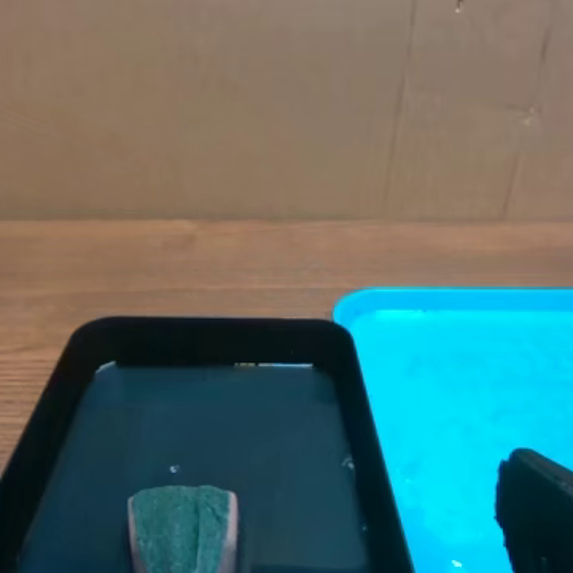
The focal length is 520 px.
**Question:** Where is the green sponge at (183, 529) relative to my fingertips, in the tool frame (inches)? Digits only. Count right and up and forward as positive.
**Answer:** [-1.2, -5.1, 3.6]

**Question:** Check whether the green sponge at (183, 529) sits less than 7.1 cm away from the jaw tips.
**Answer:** no

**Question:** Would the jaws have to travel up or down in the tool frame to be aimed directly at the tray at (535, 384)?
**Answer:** down

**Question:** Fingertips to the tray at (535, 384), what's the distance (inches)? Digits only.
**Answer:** 13.0

